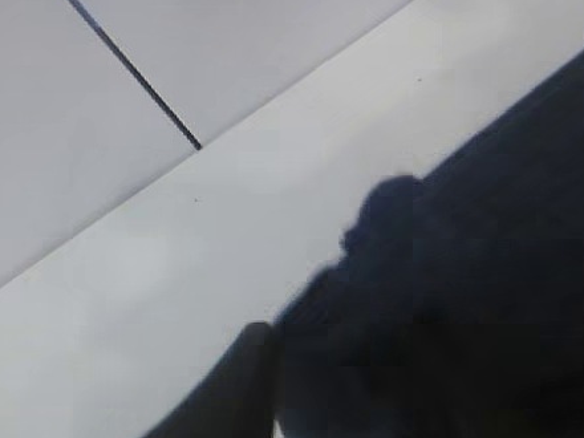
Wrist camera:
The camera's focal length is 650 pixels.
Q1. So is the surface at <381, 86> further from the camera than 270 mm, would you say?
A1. yes

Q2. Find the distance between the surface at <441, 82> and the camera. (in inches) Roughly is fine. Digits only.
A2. 15

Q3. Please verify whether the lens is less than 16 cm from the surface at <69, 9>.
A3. no

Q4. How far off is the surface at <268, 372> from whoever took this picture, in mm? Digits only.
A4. 106

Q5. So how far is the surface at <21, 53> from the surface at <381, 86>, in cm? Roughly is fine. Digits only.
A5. 20

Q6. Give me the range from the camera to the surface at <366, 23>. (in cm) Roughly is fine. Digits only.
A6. 43

